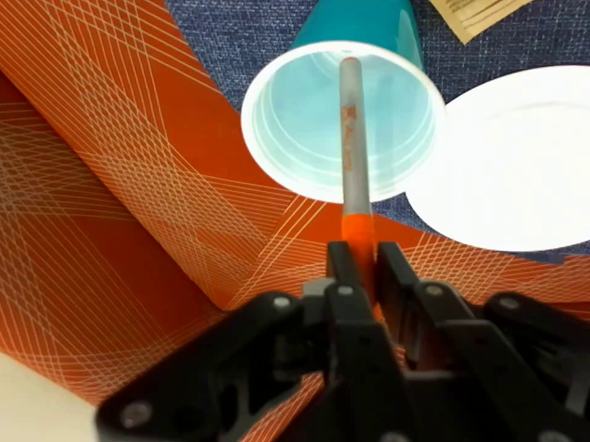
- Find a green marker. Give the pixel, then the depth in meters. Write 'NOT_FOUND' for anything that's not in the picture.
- NOT_FOUND
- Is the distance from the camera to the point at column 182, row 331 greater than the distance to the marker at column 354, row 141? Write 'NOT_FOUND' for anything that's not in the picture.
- Yes
